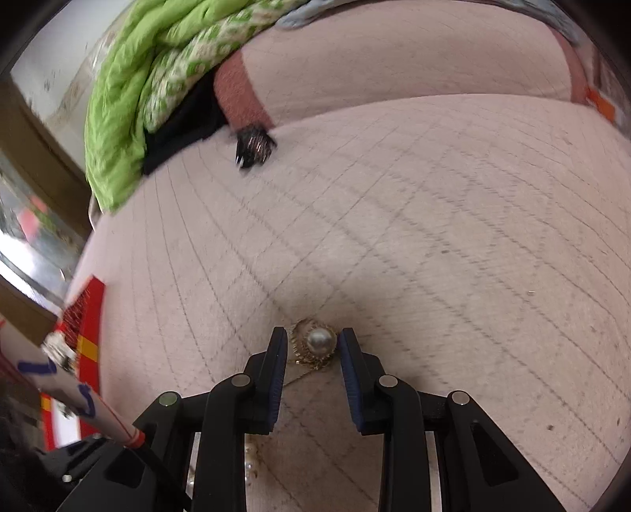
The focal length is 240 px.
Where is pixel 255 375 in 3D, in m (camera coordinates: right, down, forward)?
(-0.022, 0.040, 0.087)

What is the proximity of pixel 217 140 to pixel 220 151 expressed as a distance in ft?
0.202

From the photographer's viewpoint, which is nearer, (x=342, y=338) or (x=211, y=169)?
(x=342, y=338)

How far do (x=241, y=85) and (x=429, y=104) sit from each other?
0.301 meters

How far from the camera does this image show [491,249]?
121 mm

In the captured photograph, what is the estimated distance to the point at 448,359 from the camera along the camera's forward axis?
4.06 inches

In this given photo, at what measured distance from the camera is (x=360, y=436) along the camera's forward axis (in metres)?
0.098

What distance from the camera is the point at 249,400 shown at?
0.073 metres

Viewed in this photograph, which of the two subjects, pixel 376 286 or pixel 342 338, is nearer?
pixel 342 338

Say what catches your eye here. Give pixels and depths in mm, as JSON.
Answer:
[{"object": "large pearl", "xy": [318, 342], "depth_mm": 127}]

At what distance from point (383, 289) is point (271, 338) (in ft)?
0.227

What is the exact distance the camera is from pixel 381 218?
6.39 inches

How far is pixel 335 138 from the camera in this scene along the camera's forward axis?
24.5cm

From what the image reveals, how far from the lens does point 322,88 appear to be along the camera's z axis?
302 mm

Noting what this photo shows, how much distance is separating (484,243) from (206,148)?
47.2 cm

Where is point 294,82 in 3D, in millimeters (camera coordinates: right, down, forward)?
(-28, -302, 300)

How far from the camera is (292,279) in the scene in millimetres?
163

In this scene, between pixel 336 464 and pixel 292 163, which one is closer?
pixel 336 464
